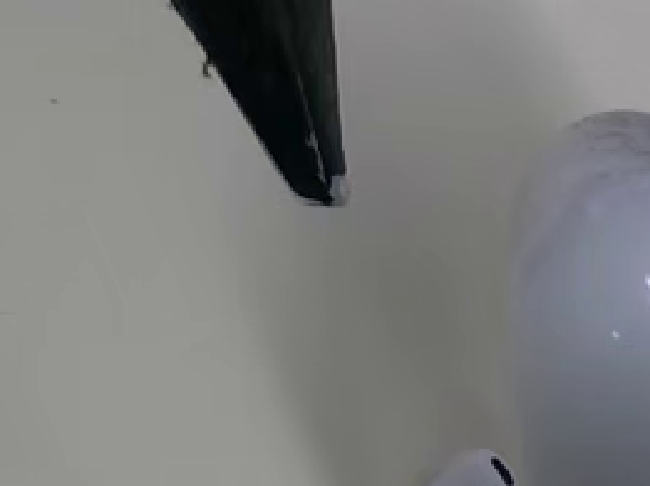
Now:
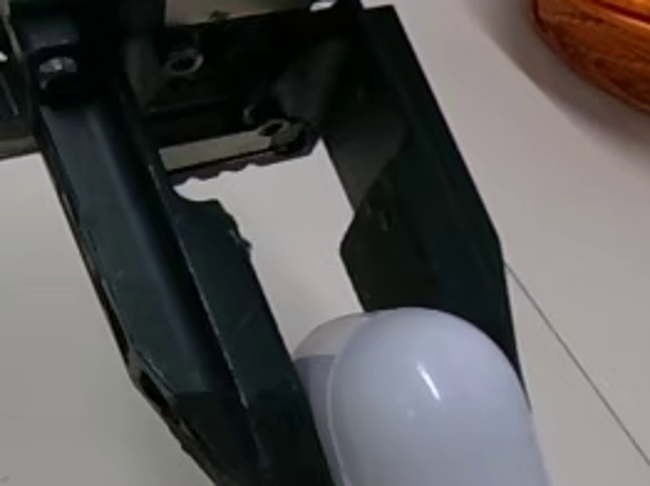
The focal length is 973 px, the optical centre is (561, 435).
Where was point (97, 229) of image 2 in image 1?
moved
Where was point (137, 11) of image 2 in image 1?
moved
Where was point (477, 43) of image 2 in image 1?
out of view
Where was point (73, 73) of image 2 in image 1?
moved
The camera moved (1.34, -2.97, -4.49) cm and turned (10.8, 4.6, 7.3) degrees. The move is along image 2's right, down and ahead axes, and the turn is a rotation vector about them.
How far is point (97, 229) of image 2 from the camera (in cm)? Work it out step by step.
Same point in image 1: it moved, so can't triangulate
Depth: about 11.5 cm
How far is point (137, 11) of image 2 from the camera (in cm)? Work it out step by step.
Same point in image 1: it moved, so can't triangulate
Depth: about 11.6 cm
